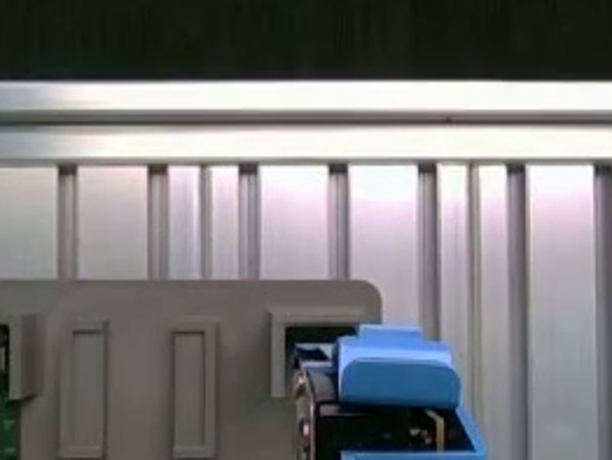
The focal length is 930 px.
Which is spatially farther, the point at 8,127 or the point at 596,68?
the point at 596,68

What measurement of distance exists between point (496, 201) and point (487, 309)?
4.8 centimetres

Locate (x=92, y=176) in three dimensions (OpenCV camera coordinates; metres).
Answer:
(-0.093, -0.023, 0.407)

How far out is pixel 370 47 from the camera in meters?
1.234

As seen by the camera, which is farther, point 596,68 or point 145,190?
point 596,68

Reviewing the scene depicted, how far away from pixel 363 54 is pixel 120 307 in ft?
2.930

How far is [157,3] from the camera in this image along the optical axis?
1.232 metres

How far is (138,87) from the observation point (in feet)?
1.348

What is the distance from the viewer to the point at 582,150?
1.361 ft

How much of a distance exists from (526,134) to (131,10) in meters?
0.912

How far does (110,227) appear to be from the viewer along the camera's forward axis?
0.406 meters

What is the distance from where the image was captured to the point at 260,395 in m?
0.392

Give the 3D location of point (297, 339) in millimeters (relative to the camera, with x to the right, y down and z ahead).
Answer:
(-3, 46, 383)

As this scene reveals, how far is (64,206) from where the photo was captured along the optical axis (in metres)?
0.407

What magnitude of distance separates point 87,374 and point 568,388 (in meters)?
0.210

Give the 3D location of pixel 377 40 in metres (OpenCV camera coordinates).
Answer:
(0.094, -0.248, 1.236)

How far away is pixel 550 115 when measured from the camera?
0.416 meters

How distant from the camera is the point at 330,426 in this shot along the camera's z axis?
12.6 centimetres

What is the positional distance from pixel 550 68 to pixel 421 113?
0.887 metres

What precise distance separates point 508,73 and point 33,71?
62.3 centimetres

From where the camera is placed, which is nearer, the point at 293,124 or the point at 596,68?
the point at 293,124
